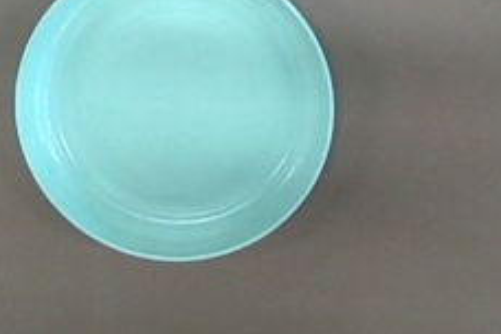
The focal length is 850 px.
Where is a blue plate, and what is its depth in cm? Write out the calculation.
Position in the image: (172, 91)
Opposite edges: (16, 106), (332, 106)
Size in pixels = 332 - 16 = 316 px
True size: about 19.8 cm
Depth = focal length * true size / size in pixels = 850 * 19.8 / 316 = 53.3 cm
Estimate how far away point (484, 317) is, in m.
0.582
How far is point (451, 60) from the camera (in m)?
0.546
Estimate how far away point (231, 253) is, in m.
0.576
